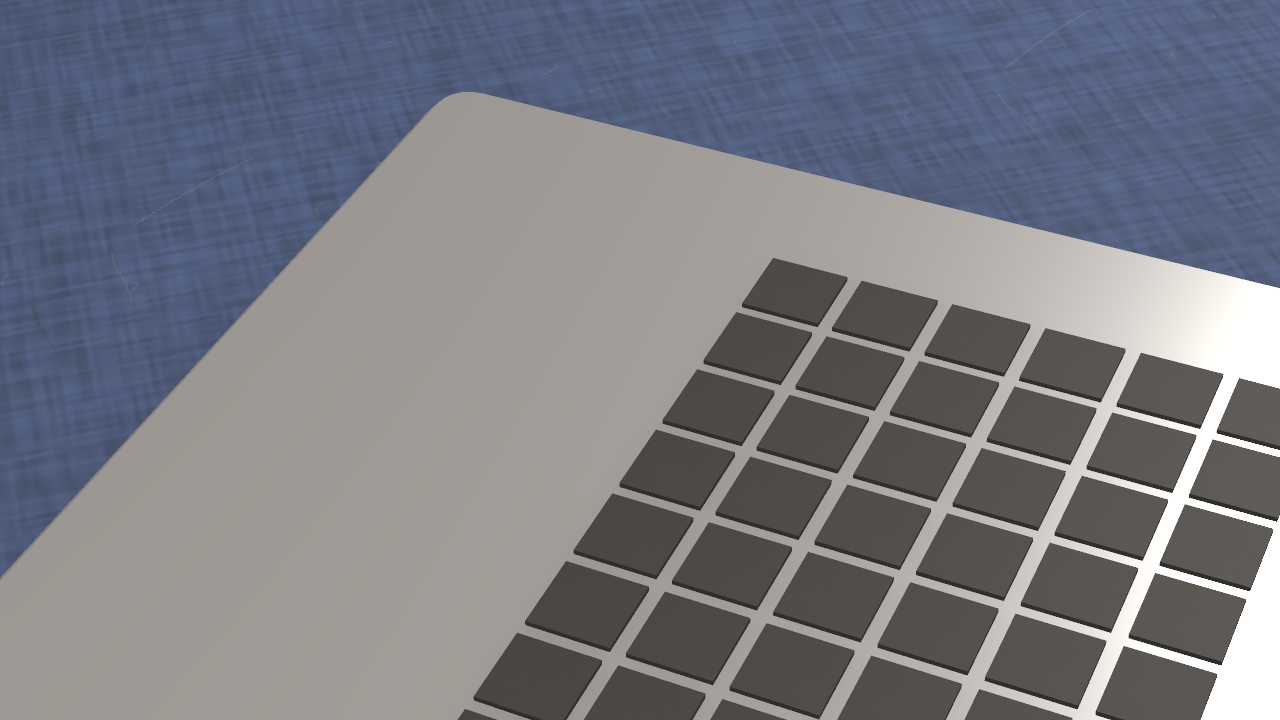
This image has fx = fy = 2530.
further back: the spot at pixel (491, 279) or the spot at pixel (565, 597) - the spot at pixel (491, 279)
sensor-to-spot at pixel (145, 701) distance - 42 cm
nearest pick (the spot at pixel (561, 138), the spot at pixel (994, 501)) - the spot at pixel (994, 501)
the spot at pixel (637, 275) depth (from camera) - 51 cm
